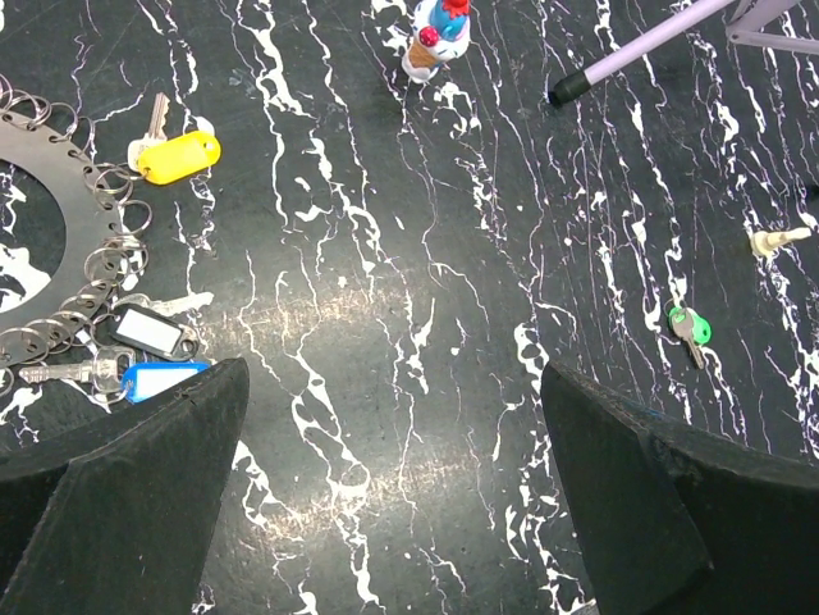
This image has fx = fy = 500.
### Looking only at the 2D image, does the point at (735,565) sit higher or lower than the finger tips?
The point at (735,565) is lower in the 2D image.

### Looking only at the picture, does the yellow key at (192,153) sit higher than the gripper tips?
Yes.

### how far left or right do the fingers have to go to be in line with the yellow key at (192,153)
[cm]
Taken left-right from the claw, the yellow key at (192,153) is located 12.2 centimeters to the left.

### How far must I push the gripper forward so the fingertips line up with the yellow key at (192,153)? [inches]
Along the tool axis, the yellow key at (192,153) sits beyond the tool tip by 7.1 inches.

